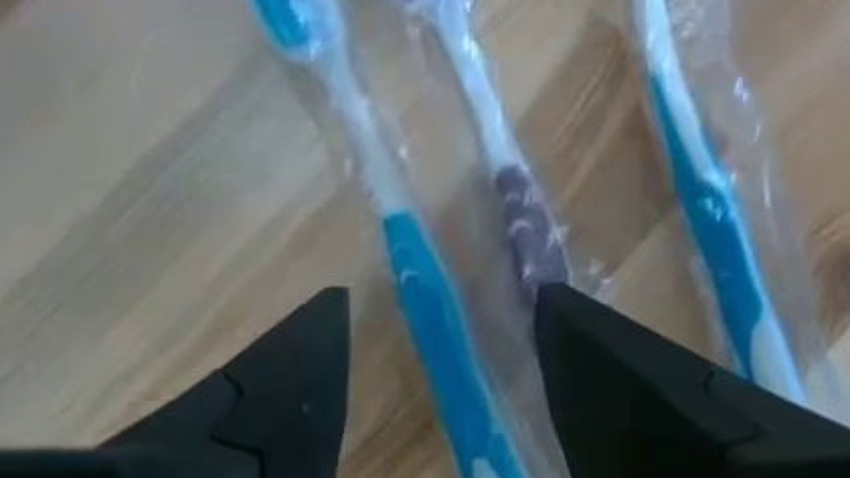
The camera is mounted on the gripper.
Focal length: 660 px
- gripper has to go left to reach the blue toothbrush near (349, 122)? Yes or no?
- yes
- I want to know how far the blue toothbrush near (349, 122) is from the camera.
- 13.8 cm
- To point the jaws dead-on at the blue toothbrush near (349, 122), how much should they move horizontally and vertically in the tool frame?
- left 1.9 cm, then up 2.1 cm
